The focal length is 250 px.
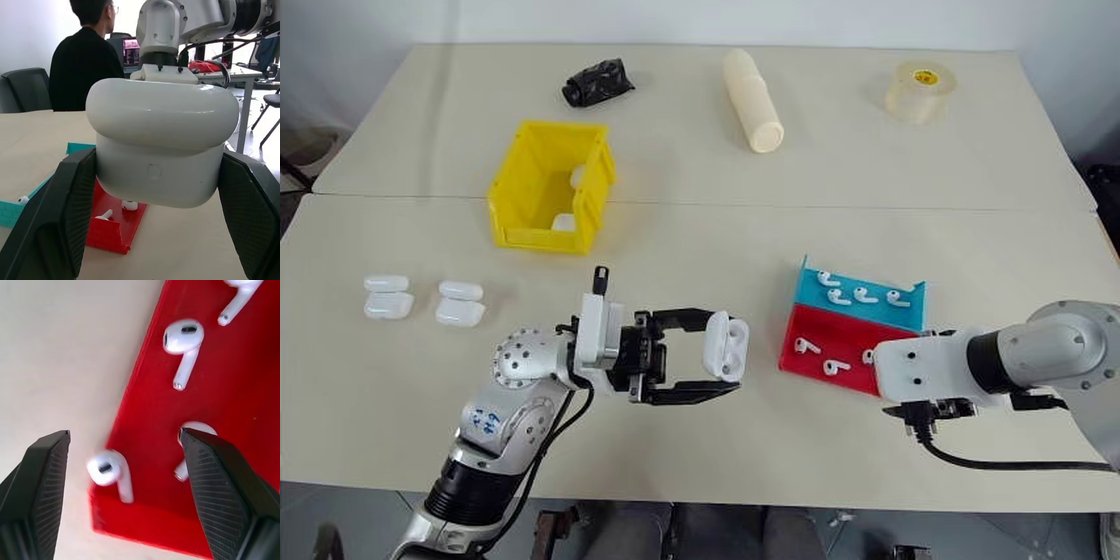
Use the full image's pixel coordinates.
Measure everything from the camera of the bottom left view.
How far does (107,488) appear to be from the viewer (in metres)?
0.149

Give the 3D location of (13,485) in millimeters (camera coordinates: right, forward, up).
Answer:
(-33, 62, -17)

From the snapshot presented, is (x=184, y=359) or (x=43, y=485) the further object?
(x=184, y=359)

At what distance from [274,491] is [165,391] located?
9.2cm

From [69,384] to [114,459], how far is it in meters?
0.053

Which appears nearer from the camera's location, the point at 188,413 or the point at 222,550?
the point at 222,550

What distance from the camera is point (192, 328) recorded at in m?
0.132

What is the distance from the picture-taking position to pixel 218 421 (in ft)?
0.522

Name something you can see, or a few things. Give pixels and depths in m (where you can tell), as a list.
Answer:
- red tray (256,424)
- earbud (109,472): 0.137 m

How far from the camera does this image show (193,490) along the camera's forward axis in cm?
9.4

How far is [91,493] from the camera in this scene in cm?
14.9

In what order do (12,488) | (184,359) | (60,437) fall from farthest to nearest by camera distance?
1. (184,359)
2. (60,437)
3. (12,488)

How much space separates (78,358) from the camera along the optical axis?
14.8cm

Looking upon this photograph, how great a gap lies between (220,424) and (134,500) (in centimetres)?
7.0

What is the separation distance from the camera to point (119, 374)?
0.156m

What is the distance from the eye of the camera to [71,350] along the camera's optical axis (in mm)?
146

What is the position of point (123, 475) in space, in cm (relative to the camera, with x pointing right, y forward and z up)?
(-0.9, 14.3, -3.1)
